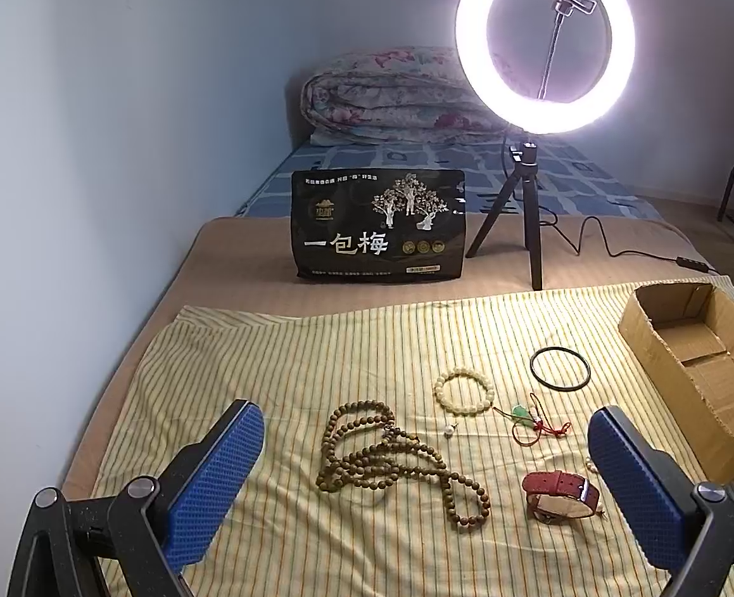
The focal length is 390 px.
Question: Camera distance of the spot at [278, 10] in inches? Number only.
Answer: 36.1

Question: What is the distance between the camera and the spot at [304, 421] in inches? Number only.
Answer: 14.1

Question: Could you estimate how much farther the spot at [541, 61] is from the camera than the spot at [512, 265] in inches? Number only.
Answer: 30.8

